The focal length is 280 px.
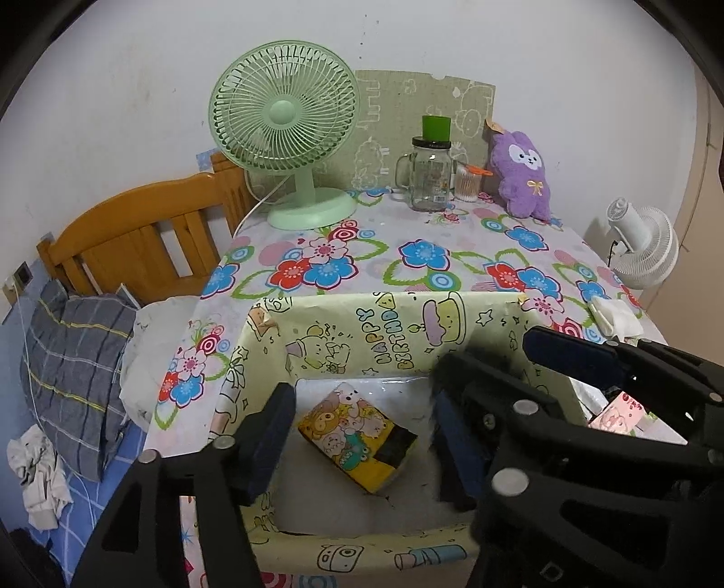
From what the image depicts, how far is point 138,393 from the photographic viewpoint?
32.9 centimetres

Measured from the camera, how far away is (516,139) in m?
0.474

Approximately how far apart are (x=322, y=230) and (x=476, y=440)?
44.0cm

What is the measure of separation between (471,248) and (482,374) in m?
0.364

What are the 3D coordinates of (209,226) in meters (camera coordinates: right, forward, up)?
(-0.396, 0.606, 0.229)

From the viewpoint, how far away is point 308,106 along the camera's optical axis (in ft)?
0.943

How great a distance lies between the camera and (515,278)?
0.350m

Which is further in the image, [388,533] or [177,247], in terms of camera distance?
[177,247]

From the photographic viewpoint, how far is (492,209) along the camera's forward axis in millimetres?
524

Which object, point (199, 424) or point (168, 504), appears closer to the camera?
point (168, 504)

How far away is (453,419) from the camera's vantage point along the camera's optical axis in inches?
3.30

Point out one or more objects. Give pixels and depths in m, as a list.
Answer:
- box (452,316): 0.186 m

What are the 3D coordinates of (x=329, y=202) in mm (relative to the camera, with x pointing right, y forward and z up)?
(-67, 489, 212)

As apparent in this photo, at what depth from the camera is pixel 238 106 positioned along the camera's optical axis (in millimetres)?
268

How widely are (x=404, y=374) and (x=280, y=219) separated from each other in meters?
0.380

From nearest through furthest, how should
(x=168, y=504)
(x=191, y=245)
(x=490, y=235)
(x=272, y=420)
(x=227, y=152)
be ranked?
(x=168, y=504) → (x=272, y=420) → (x=227, y=152) → (x=490, y=235) → (x=191, y=245)

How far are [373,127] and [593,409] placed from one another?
616 millimetres

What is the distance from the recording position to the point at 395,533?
14.8cm
